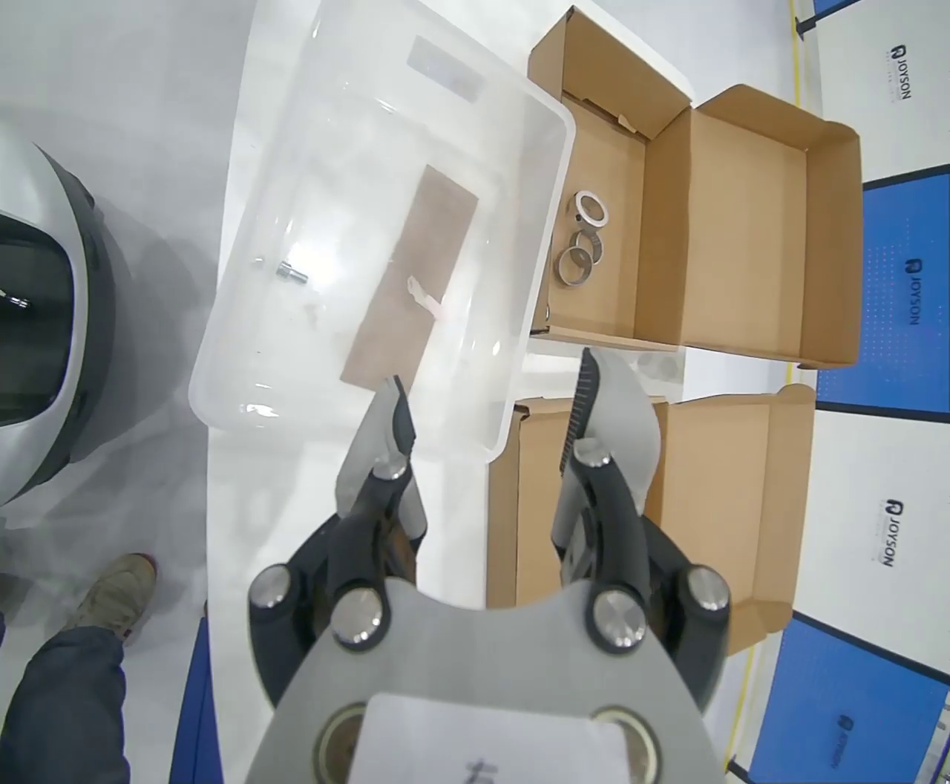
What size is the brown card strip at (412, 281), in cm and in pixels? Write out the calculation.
True size: about 21.4 cm
Edges: (372, 388), (451, 181)
Size in pixels = sqrt((451 - 372)^2 + (388 - 181)^2) = 222 px
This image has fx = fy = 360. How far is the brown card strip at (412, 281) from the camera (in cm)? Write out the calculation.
Distance from the camera = focal length * true size / size in pixels = 360 * 21.4 / 222 = 34.7 cm
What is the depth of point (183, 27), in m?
0.71
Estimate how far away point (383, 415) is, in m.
0.11
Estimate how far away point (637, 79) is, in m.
0.40
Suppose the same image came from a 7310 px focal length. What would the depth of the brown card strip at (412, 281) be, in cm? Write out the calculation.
Distance from the camera = focal length * true size / size in pixels = 7310 * 21.4 / 222 = 704.7 cm
